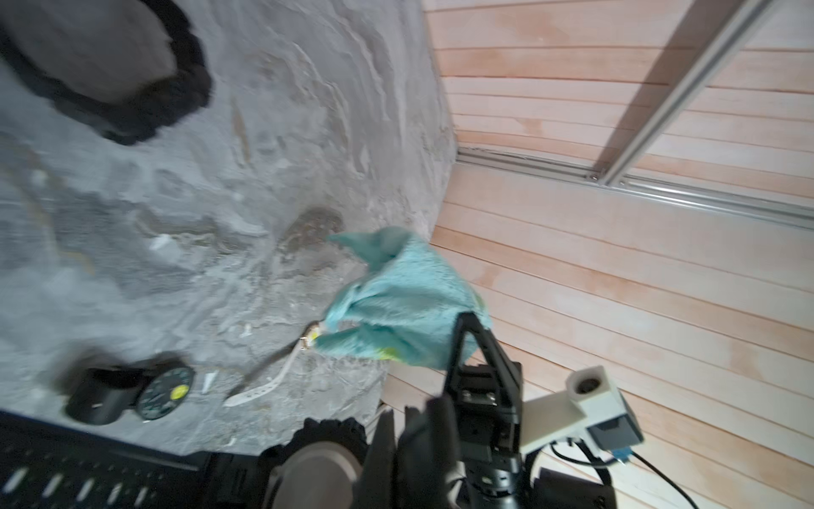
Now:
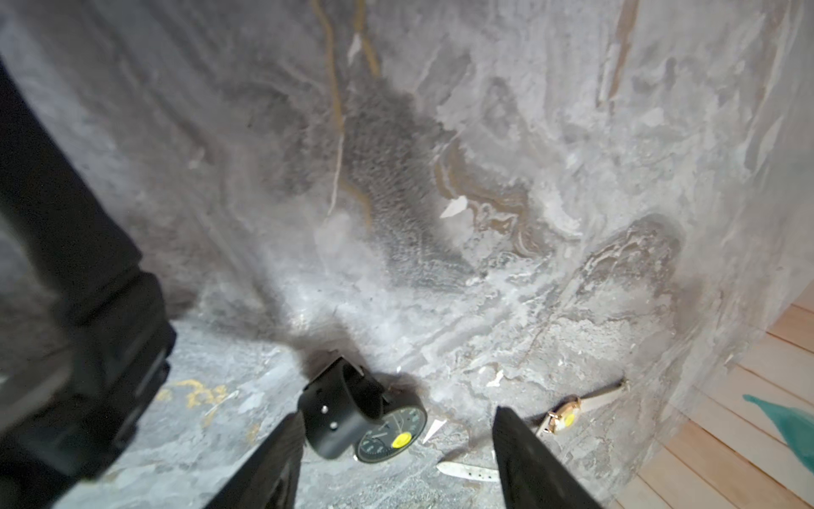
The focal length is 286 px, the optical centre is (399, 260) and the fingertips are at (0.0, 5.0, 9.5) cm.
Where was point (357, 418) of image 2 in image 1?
[117, 392]
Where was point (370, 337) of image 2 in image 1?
[123, 337]
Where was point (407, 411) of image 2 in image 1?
[173, 372]
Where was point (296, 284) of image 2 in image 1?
[39, 323]
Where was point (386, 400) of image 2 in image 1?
[148, 375]
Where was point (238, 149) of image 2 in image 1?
out of view
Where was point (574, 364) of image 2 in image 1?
[304, 303]
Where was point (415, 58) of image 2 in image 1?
[91, 173]
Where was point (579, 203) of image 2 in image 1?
[256, 216]
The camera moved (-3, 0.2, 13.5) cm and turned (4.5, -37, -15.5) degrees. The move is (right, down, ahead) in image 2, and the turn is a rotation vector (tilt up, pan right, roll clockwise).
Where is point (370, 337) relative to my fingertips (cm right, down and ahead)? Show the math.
Match in image 1: (123, 337)
Lens distortion: small, but non-square pixels can throw off triangulation
Depth by eye ≈ 12.6 cm
Right of the camera ≈ -1.3 cm
Down from the camera ≈ 3.2 cm
From the fingertips = (right, down, depth) - fingertips = (-1.3, 3.2, 12.6) - (0.0, 5.0, 9.5) = (-1.3, -1.8, 3.1) cm
Between the fingers? no
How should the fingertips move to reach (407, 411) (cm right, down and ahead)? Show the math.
Match in image 1: (173, 372)
Lens distortion: small
Corrected for the turn = (173, 372) rotated by (-4.5, 37, 15.5) degrees = (370, 339)
Shift in y = 339 - 411 = -72 px
Pixels from centre = 339 - 260 = 79 px
Depth = (focal length * move down - pixels from centre * move ahead) / shift = (286 * 0.2 - 79 * 13.5) / (-72) = (57.2 - 1066.5) / (-72) = -1009.3 / (-72) = 14.0 cm
Right of the camera ≈ 0.4 cm
Down from the camera ≈ 6.9 cm
From the fingertips = (right, down, depth) - fingertips = (0.4, 6.9, 14.0) - (0.0, 5.0, 9.5) = (0.4, 1.9, 4.5) cm
Between the fingers? no
